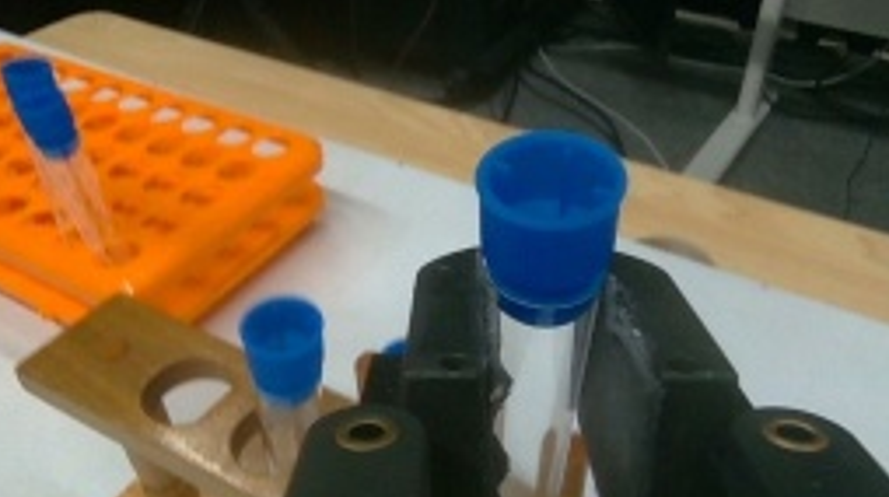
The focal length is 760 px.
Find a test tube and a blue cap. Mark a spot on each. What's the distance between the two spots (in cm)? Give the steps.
Test tube: pixel (68, 173), depth ≈ 25.7 cm
Blue cap: pixel (551, 176), depth ≈ 7.7 cm
Offset in the image plane ≈ 14.4 cm
Depth offset = 25.7 − 7.7 = 18.0 cm
Distance = √(offset in the image plane² + depth offset²) = √(14.4² + 18.0²) = 23.1 cm
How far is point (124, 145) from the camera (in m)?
0.350
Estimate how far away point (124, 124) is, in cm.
36.6
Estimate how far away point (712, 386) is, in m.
0.074
